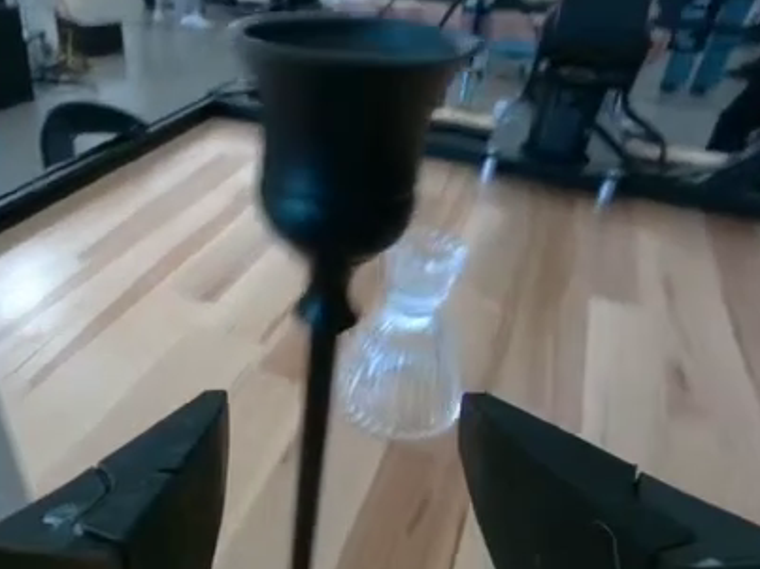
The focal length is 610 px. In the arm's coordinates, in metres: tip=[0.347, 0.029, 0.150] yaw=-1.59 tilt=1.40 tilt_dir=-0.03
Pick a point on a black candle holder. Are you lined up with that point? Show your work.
Black candle holder: pixel (336, 151)
Where the gripper would land if lowered vertically: (349, 431)
Error right in the picture ~ -0.009 m
Error up in the picture ~ -0.008 m, after correcting for the viewing angle (in raw pixels, the point is above the landing spot)
Picture right, in the arm's axes = (cos(yaw), sin(yaw)) = (cos(-1.59), sin(-1.59)) = (-0.019, -1.000)
Picture up, in the arm's axes = (-sin(yaw), cos(yaw)) = (1.000, -0.019)
Move = error right * picture right + error up * picture up = -0.009 * (-0.019, -1.000) + (-0.008) * (1.000, -0.019) = (-0.008, 0.009) m
Goal = tip + move = (0.347, 0.029) + (-0.008, 0.009) = (0.339, 0.038) m
Length of the move = sqrt((-0.008)**2 + 0.009**2) = 0.012 m
Lined up (within 0.02 m)? 0.012 < 0.02, so yes
